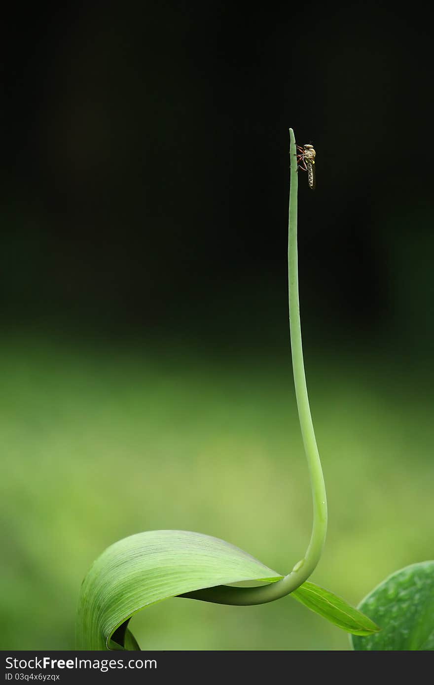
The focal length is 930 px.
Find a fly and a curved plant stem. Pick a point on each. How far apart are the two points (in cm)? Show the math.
Fly: pixel (307, 163), depth ≈ 26.2 cm
Curved plant stem: pixel (307, 440), depth ≈ 22.1 cm
Gap in the image plane ≈ 7.4 cm
Depth gap = 26.2 - 22.1 = 4.1 cm
Total distance = √(gap in the image plane² + depth gap²) = √(7.4² + 4.1²) = 8.5 cm
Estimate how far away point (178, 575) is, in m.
0.23
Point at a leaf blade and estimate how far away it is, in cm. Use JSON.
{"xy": [334, 609], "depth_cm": 23.6}
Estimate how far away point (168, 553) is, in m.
0.23
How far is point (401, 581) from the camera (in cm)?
26.5
